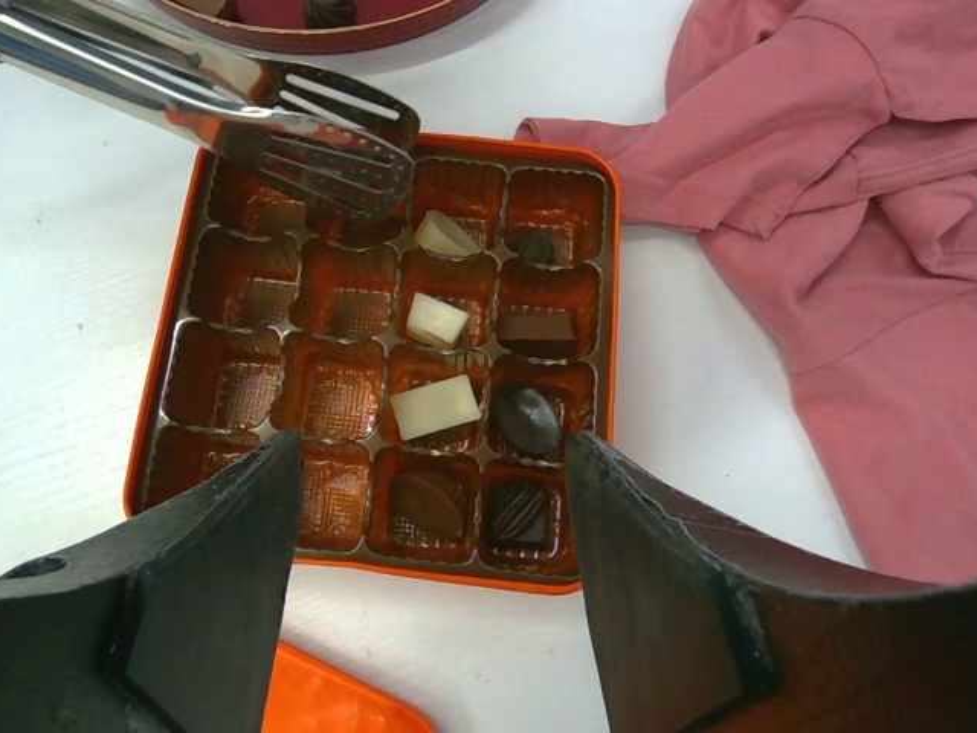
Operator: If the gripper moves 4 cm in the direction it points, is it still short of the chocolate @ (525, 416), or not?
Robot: Yep
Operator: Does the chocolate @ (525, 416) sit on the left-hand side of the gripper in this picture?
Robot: Nope
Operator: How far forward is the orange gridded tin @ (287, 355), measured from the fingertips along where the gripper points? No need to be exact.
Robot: About 10 cm
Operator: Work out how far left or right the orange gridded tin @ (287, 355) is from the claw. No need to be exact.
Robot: 6 cm to the left
